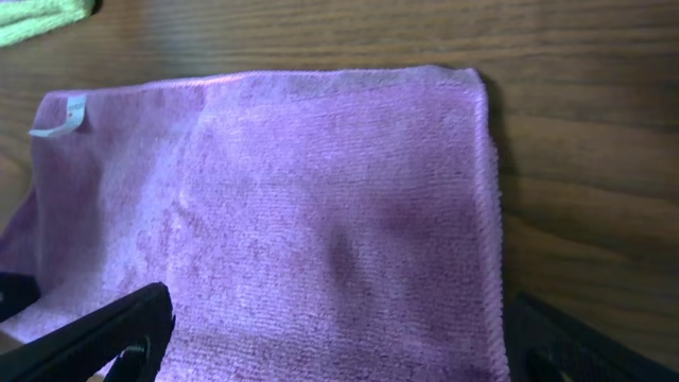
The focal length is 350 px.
Question: Work out how far the gripper fingertips are from the lime-green cloth near column 34, row 20. Answer in centimetres.
Answer: 35.5

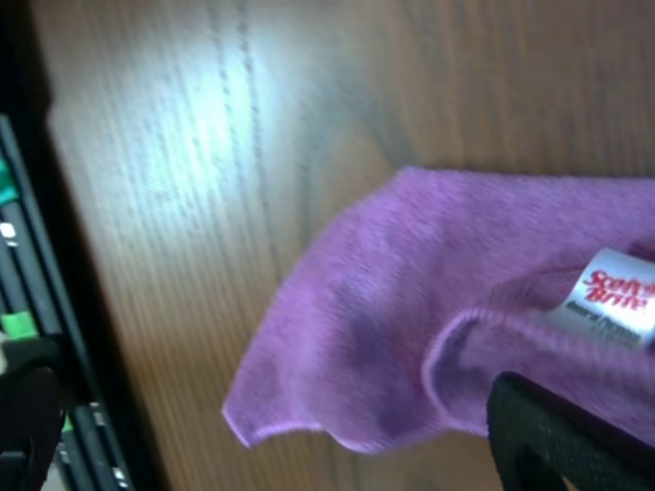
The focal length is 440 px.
Question: Work out how far the gripper fingertips are from the cloth near column 401, row 321. Answer in centimetres.
Answer: 11.8

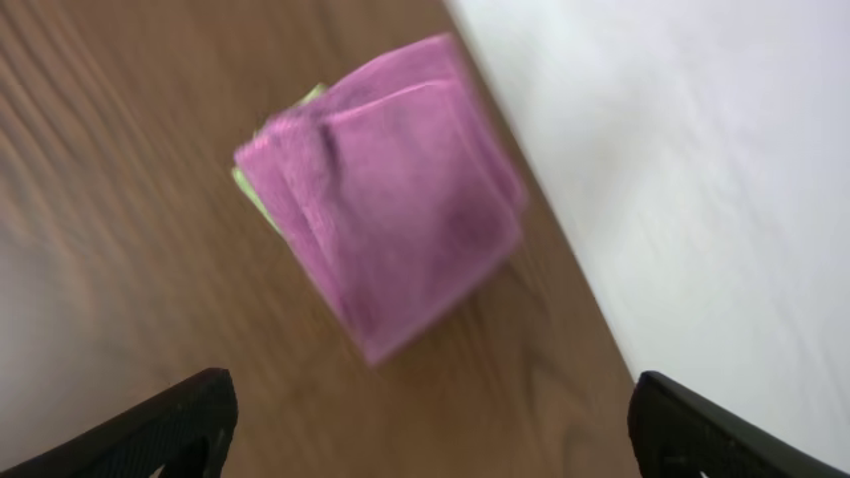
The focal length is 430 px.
Question: Work out how far the gripper fingertips are from the lime-green cloth near column 320, row 88. Answer in centimetres.
Answer: 29.5

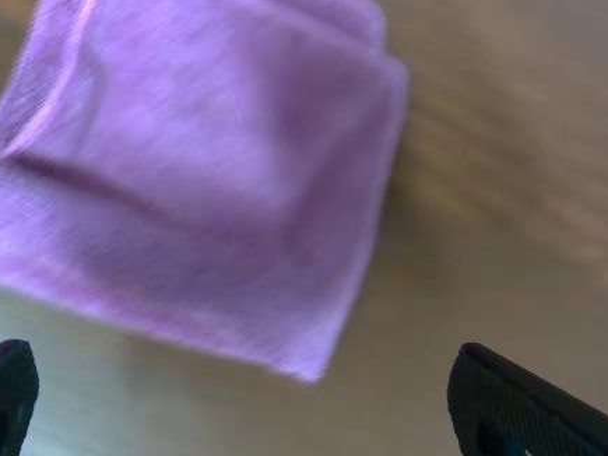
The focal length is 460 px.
Question: Work out how far the gripper fingertips are from the cloth near column 161, row 199. Answer in centimetres.
Answer: 8.9

